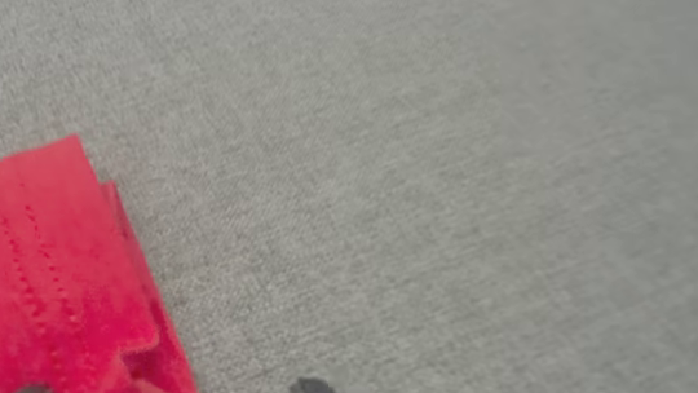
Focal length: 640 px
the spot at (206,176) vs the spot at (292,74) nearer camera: the spot at (206,176)
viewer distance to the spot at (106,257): 4.1 in
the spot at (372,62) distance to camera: 6.2 in
